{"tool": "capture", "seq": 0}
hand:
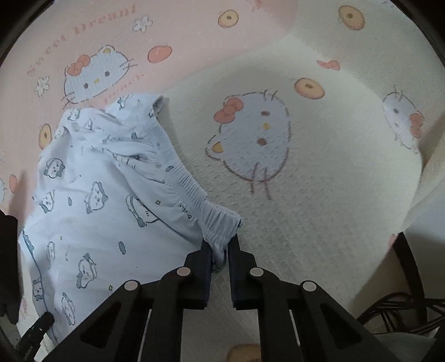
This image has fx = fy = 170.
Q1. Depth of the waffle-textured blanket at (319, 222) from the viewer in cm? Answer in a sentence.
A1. Measured from the camera, the waffle-textured blanket at (319, 222) is 14.1 centimeters away.

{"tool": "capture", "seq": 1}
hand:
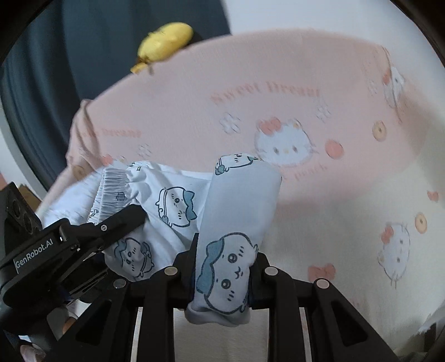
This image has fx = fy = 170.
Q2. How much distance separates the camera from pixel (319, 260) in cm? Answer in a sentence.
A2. The distance from the camera to pixel (319, 260) is 26.5 centimeters.

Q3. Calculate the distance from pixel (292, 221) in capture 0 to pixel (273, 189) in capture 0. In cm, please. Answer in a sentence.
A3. Pixel (292, 221) in capture 0 and pixel (273, 189) in capture 0 are 3.5 centimeters apart.

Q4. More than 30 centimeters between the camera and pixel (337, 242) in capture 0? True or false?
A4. False

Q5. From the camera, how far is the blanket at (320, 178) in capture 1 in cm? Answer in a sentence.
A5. The blanket at (320, 178) in capture 1 lies at roughly 39.7 centimeters from the camera.

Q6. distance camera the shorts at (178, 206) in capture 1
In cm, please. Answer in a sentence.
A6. The estimated depth of the shorts at (178, 206) in capture 1 from the camera is 12.9 centimeters.

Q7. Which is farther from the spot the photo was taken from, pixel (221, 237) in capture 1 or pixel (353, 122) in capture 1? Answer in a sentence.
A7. Between pixel (221, 237) in capture 1 and pixel (353, 122) in capture 1, the one lying at greater depth is pixel (353, 122) in capture 1.

